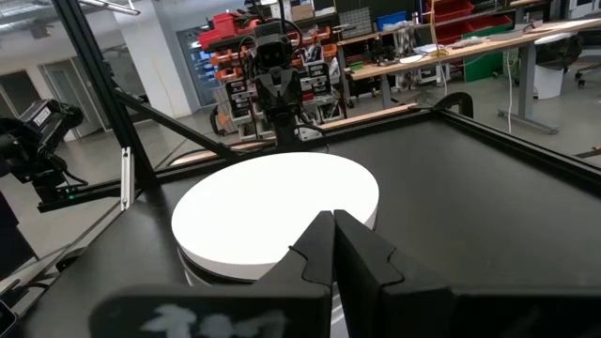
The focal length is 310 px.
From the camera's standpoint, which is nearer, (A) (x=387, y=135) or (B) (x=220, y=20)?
(A) (x=387, y=135)

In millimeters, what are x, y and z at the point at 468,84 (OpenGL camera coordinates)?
(2110, 1100, -3849)

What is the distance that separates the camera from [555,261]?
0.927ft

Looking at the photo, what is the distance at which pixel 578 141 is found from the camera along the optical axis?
82.62 inches

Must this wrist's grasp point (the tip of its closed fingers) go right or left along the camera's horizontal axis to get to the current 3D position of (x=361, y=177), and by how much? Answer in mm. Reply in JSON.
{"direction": "right", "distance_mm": 35}

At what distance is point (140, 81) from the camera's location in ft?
15.90

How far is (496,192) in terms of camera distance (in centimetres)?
40.0

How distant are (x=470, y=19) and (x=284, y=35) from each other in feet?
13.15

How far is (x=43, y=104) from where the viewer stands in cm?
82.0

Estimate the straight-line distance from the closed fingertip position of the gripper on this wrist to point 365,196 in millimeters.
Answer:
107

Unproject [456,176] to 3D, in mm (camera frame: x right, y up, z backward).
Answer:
(232, -10, -456)

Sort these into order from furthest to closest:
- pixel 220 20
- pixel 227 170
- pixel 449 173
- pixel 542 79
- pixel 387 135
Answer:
1. pixel 542 79
2. pixel 220 20
3. pixel 387 135
4. pixel 449 173
5. pixel 227 170

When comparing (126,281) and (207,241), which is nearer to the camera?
(207,241)

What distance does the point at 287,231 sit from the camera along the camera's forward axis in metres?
0.19

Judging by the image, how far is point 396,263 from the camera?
0.07 meters

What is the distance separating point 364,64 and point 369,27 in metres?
1.25

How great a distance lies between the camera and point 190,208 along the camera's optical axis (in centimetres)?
22.7

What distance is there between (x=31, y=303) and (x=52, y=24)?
5.32 m

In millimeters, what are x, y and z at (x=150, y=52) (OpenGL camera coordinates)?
(-2353, 1833, -4681)

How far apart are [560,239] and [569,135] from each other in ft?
8.36

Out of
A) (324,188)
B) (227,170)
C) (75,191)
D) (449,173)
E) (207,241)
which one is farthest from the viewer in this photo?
(75,191)

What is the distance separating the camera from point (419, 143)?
1.982 feet

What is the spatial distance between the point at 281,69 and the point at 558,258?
464 millimetres

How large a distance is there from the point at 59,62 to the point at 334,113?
4328mm

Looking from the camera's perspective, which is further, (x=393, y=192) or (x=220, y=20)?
(x=220, y=20)

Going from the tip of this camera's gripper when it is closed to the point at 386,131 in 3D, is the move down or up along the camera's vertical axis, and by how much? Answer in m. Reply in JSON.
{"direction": "up", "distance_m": 0.108}

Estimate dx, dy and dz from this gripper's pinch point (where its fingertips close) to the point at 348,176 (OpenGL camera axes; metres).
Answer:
(0.026, 0.013, -0.130)
